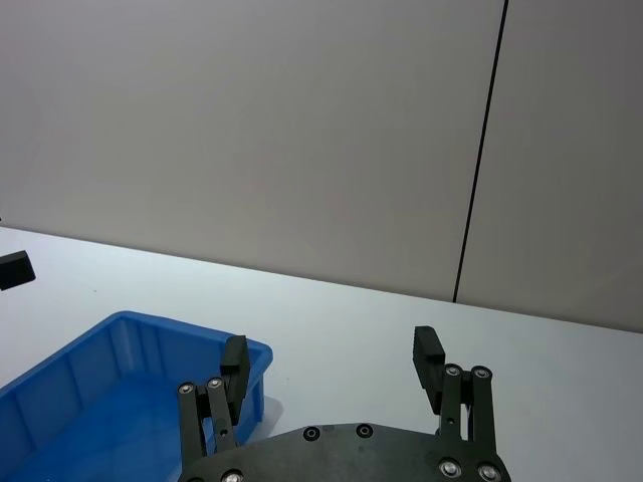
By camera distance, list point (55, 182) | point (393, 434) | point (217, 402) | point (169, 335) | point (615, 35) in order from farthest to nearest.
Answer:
point (55, 182) > point (615, 35) > point (169, 335) > point (217, 402) > point (393, 434)

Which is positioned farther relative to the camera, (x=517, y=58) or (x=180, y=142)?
(x=180, y=142)

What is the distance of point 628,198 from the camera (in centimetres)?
45.9

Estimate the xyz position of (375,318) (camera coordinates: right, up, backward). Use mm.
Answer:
(73, -102, -522)

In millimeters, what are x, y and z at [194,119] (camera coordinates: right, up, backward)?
(-187, 181, -588)

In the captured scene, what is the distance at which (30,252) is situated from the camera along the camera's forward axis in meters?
0.673

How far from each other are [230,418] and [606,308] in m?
0.559

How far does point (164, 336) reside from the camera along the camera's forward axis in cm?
38.4

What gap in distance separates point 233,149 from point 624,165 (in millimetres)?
499

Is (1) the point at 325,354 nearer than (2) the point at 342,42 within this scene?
Yes

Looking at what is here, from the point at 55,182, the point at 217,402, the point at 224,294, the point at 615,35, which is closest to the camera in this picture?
the point at 217,402

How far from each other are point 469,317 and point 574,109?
279 millimetres

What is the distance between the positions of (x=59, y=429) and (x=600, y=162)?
61.9 cm

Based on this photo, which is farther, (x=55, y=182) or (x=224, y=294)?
(x=55, y=182)

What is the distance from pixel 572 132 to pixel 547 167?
0.150 feet

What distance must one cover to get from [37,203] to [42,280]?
230 millimetres

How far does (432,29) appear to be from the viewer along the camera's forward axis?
45.8cm

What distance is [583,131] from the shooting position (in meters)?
0.449

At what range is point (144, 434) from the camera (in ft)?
1.133

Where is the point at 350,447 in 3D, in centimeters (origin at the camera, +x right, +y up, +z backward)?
(0.8, -5.2, -10.0)

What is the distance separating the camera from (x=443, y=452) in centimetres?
9.7

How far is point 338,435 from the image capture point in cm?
10.3

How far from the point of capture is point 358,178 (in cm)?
55.0
